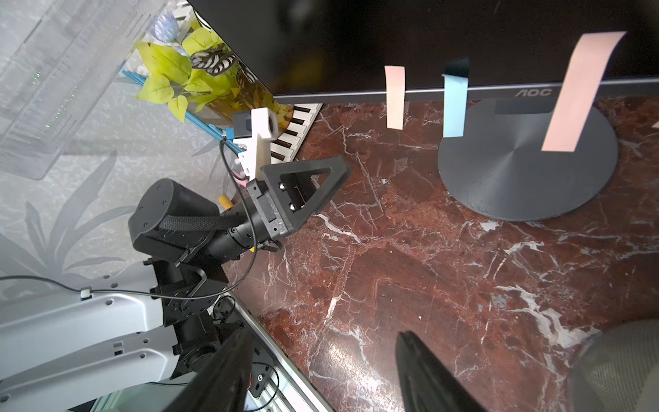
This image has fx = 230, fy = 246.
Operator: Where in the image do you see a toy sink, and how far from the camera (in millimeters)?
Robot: no toy sink visible
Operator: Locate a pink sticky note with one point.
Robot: 395,97
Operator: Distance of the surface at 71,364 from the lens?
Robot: 245 mm
